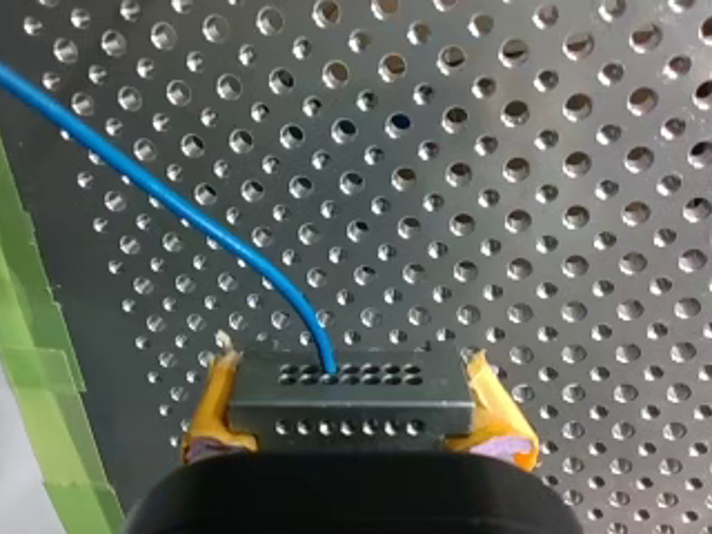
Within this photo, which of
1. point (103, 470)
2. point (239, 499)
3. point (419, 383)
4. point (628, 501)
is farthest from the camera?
point (103, 470)

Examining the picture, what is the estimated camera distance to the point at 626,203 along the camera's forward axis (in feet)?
0.793

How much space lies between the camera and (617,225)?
9.69 inches

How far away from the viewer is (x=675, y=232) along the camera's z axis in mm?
244

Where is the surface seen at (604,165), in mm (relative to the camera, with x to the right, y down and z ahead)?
(86, -35, 237)

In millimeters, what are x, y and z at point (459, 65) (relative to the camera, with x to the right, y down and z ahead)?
(35, -68, 230)

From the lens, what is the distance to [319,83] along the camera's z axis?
240 millimetres

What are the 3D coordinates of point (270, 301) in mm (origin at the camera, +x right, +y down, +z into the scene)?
(-37, 15, 287)

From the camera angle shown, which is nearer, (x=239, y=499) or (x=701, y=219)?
(x=239, y=499)

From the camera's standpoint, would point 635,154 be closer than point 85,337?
Yes

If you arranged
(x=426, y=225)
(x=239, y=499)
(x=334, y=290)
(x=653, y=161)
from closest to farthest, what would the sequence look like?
(x=239, y=499)
(x=653, y=161)
(x=426, y=225)
(x=334, y=290)

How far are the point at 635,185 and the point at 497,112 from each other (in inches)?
2.16

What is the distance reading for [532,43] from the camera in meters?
0.222

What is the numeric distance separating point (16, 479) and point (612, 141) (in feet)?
1.161

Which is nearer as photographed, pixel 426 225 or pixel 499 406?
pixel 499 406

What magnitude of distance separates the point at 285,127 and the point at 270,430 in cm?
15.8

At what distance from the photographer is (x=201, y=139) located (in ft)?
0.846

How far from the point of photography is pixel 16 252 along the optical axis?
0.974ft

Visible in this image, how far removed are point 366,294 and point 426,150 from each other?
0.214ft

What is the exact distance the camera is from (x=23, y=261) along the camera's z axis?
298 millimetres

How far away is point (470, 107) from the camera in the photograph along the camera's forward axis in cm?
23.5

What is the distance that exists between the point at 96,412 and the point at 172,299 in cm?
8.8
